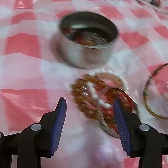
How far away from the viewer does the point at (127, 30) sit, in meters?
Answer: 0.289 m
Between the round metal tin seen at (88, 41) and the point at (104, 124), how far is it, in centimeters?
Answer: 14.1 cm
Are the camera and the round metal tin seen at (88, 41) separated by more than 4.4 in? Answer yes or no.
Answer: yes
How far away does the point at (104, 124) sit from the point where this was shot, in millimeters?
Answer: 158 mm
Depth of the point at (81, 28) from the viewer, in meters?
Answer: 0.238 m
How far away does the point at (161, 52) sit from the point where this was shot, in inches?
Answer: 9.6 in
